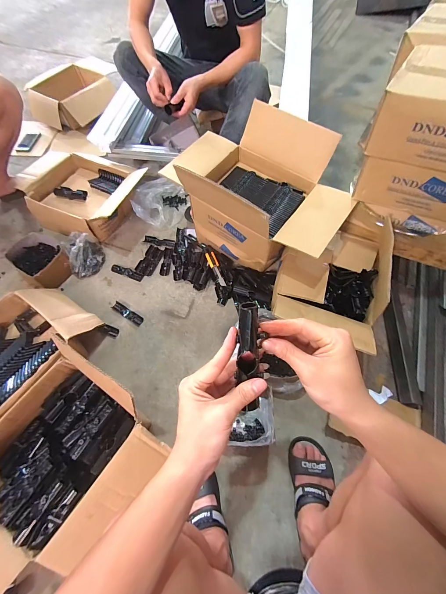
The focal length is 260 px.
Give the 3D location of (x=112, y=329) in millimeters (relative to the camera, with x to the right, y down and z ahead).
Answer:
(-376, 109, 891)

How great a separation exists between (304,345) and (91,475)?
58.9cm

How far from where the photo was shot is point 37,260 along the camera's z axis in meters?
1.009

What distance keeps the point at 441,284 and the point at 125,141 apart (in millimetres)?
1381

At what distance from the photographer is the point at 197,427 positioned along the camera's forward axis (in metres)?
0.274

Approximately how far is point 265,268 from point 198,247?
281mm

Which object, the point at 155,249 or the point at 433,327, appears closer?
the point at 433,327

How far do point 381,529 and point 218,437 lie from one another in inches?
10.27

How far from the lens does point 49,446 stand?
647 millimetres

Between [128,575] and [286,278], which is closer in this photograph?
[128,575]

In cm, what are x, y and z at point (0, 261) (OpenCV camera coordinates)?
(-88.9, -14.1, 104.8)

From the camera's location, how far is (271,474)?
0.700m

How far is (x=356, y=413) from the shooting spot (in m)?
0.272

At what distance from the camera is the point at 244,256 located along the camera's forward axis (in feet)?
2.935

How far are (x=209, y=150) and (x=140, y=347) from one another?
0.703m

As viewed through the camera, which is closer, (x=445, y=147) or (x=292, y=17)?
(x=445, y=147)

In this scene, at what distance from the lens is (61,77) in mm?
1498

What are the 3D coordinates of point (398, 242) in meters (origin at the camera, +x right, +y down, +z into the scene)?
(0.564, -0.174, 0.844)

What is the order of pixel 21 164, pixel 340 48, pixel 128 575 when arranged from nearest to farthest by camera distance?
pixel 128 575 < pixel 21 164 < pixel 340 48

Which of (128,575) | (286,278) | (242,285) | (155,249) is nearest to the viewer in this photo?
(128,575)

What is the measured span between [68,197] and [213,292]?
73.2 centimetres

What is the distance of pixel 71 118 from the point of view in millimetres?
1389

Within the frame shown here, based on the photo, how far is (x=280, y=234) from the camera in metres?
0.746
